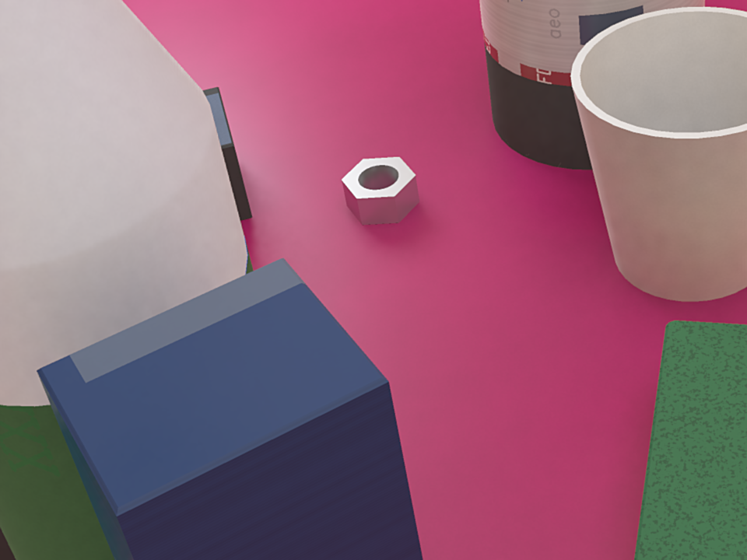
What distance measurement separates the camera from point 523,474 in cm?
45.4

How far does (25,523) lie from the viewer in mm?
321

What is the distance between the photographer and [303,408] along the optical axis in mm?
226

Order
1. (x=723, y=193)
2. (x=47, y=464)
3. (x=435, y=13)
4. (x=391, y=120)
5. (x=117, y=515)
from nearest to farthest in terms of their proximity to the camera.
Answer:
(x=117, y=515), (x=47, y=464), (x=723, y=193), (x=391, y=120), (x=435, y=13)

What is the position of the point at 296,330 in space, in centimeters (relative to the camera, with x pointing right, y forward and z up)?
(-1.3, 24.0, -0.9)

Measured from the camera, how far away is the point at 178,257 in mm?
283

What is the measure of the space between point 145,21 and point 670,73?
11.96 inches

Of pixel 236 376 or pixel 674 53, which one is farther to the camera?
pixel 674 53

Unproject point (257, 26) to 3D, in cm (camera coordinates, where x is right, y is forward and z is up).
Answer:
(-5.6, 69.3, 12.3)

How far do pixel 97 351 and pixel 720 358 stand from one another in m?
0.24

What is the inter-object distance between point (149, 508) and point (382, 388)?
0.04m

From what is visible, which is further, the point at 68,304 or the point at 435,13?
the point at 435,13

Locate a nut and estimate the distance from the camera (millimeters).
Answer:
[380,190], 556 millimeters

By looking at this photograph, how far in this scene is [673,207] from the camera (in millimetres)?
469

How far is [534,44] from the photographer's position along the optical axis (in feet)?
1.77

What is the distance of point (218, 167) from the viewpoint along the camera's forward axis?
0.966 ft

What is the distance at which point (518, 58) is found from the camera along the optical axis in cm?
55.0

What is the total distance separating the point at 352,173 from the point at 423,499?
0.534ft
